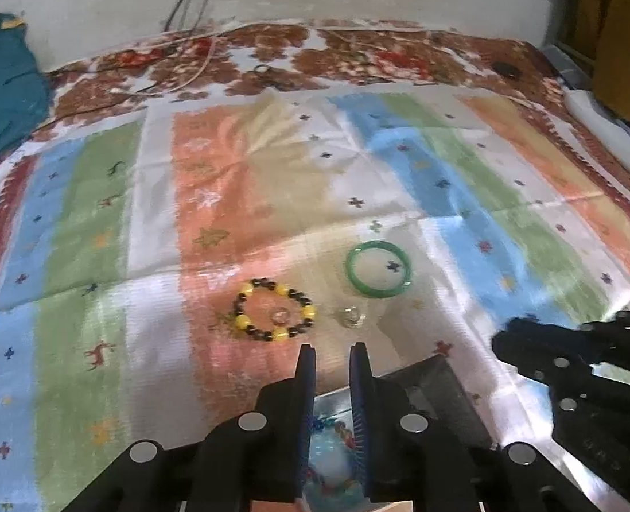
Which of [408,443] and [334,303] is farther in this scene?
[334,303]

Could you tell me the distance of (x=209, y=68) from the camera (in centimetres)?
72.6

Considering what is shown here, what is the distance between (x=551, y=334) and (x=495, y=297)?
24.6 centimetres

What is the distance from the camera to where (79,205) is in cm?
42.7

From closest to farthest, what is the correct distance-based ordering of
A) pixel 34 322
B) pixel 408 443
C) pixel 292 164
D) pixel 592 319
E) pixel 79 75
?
pixel 408 443
pixel 34 322
pixel 592 319
pixel 292 164
pixel 79 75

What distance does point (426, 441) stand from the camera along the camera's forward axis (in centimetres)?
6.6

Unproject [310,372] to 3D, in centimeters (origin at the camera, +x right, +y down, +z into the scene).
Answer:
(-0.1, 3.5, 10.2)

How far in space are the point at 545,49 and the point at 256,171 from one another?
1.244 metres

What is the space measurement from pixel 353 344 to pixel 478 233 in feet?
0.787

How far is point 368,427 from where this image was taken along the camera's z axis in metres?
0.074

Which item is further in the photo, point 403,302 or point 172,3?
point 172,3

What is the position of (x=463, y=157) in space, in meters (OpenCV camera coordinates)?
(0.261, -0.177, 0.569)

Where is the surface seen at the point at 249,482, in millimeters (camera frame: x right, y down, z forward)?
(-14, 46, 61)

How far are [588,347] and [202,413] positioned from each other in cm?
28.0

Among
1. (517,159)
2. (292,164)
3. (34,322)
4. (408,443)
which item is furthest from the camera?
(517,159)

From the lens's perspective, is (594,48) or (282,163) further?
(594,48)

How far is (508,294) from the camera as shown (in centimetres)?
37.8

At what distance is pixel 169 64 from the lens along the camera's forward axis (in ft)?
2.379

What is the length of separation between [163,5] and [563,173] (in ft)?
3.516

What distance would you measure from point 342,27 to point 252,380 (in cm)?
96.0

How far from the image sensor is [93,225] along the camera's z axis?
0.401 m

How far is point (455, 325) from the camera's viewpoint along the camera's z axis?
13.26 inches

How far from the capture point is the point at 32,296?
323 millimetres
